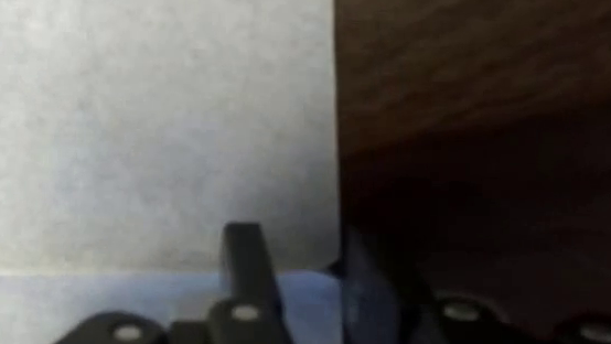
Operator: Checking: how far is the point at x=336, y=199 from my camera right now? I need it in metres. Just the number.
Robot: 0.174
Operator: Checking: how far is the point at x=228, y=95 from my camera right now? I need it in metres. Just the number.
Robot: 0.168
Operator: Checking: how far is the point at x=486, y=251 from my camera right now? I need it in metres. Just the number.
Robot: 0.176
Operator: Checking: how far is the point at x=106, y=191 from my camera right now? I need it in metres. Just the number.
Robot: 0.173
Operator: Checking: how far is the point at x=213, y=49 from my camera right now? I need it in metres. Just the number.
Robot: 0.165
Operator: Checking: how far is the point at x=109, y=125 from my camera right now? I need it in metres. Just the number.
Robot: 0.169
